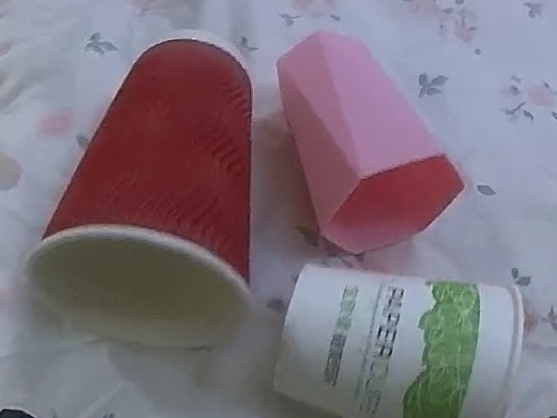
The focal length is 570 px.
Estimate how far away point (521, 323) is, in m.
0.183
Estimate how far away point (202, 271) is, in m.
0.187
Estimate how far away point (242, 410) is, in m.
0.228
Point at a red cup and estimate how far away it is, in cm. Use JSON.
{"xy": [144, 251], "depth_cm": 18.0}
